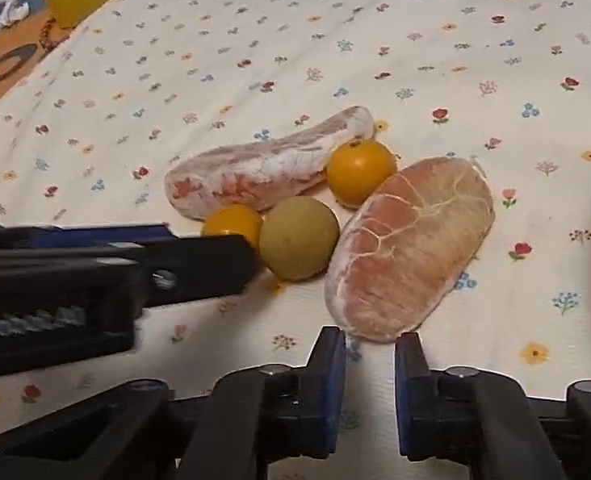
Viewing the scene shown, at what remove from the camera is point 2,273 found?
0.102 metres

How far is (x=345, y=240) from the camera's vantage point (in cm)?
18.1

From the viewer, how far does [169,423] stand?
9.0cm

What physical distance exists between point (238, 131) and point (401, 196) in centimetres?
11.3

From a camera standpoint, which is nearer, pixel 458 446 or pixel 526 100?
pixel 458 446

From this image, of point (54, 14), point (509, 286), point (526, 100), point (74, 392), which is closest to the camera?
point (509, 286)

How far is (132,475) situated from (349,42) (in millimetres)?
258

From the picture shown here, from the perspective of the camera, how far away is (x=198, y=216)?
0.235 metres

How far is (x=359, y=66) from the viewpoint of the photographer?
0.285 meters

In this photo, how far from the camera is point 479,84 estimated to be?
0.788 feet

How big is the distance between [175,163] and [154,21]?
0.604 feet

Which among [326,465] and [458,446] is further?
[326,465]

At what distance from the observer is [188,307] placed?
211 millimetres

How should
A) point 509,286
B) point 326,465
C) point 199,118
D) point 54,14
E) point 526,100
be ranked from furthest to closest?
point 54,14 > point 199,118 > point 526,100 > point 509,286 > point 326,465

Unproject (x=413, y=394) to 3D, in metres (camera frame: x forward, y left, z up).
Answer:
(0.100, -0.020, -0.027)

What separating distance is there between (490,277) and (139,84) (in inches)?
9.72

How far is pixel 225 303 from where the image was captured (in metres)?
0.207

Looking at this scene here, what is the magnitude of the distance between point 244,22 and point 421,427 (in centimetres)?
31.7

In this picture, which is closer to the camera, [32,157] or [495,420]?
[495,420]

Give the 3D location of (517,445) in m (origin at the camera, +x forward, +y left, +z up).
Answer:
(0.070, -0.027, -0.027)

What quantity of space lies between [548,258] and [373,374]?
0.217ft

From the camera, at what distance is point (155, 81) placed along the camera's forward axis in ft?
1.111

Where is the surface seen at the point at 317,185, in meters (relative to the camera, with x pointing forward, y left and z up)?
(0.229, -0.008, 0.021)
